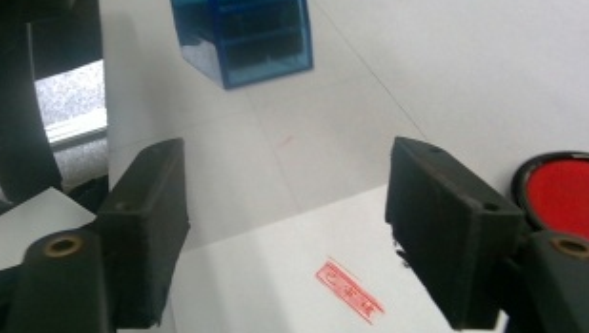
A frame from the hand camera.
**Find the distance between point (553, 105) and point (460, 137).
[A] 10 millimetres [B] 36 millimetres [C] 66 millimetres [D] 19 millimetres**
[C]

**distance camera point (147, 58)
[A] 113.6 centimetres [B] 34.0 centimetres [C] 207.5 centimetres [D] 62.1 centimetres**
[B]

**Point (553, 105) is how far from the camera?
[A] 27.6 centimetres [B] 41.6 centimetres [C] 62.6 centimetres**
[A]

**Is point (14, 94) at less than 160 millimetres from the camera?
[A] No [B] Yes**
[A]

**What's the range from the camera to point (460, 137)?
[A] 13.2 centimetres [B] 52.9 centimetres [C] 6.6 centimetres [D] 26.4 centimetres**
[D]

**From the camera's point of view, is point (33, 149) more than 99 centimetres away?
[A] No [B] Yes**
[A]

